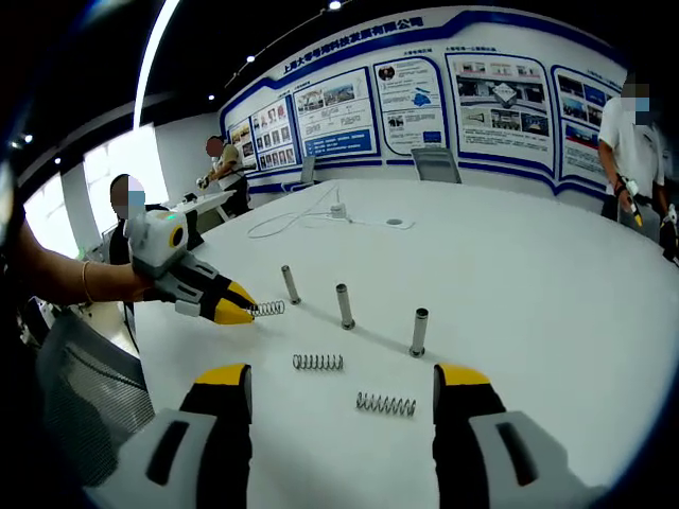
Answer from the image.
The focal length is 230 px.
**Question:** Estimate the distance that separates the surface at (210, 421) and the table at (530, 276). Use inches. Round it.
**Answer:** approx. 17 inches

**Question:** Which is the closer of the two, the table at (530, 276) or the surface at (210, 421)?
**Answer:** the surface at (210, 421)

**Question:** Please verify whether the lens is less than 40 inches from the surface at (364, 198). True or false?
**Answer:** true

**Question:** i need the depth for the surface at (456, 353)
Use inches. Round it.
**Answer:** approx. 8 inches

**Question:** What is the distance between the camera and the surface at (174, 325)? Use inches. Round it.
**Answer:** approx. 12 inches

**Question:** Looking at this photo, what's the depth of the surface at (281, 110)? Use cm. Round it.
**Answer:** approx. 265 centimetres

